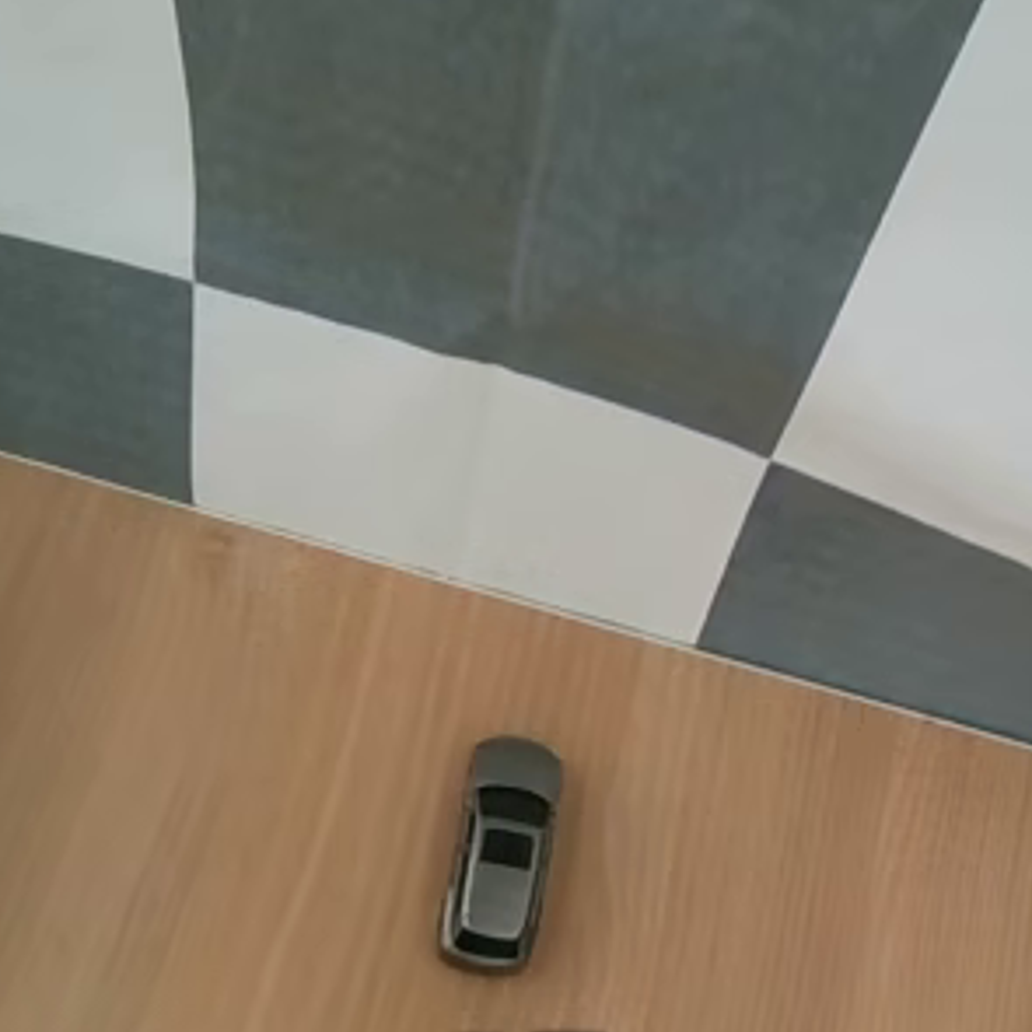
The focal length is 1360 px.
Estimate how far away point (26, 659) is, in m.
0.379
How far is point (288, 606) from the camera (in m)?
0.401
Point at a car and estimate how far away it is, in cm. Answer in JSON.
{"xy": [488, 921], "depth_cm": 36.0}
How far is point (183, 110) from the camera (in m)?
0.305
